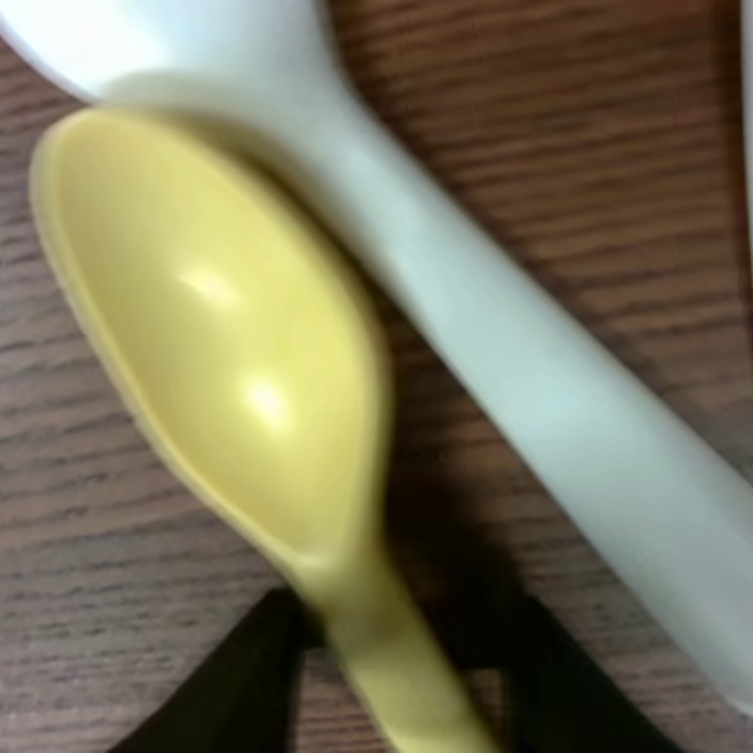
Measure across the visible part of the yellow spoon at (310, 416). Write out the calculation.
Real span ≈ 2.8 cm
Endpoints: (191, 487), (385, 372)
Span in the image = √((385 − 191)² + (487 − 372)²) = 226 px
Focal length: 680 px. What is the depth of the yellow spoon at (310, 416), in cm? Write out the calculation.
Depth = focal length × real span ÷ span in the image = 680 × 2.8 ÷ 226 = 8.4 cm
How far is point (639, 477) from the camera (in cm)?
8.9
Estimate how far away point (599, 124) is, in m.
0.082
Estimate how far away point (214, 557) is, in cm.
9.7
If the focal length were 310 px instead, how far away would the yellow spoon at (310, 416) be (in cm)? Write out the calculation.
Depth = focal length × real span ÷ span in the image = 310 × 2.8 ÷ 226 = 3.8 cm
